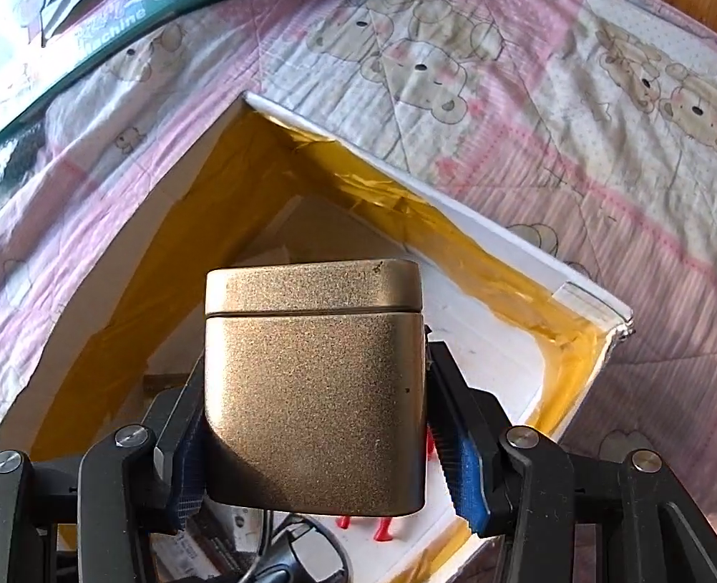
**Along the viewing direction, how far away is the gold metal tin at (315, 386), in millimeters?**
89mm

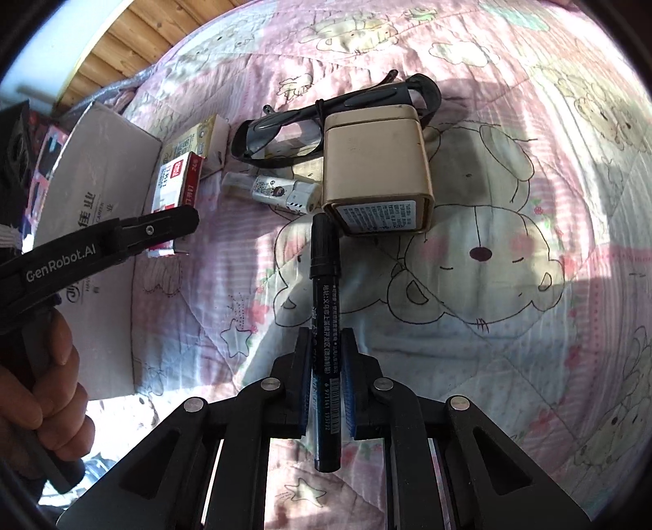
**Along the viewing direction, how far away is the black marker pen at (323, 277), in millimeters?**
115mm

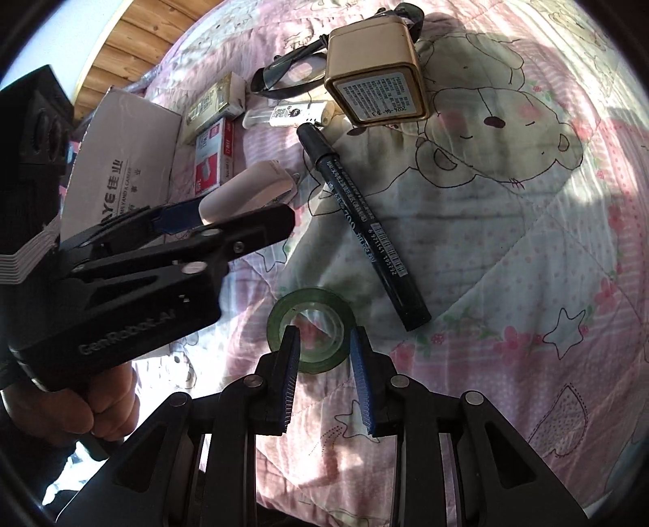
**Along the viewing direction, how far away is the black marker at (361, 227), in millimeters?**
121mm

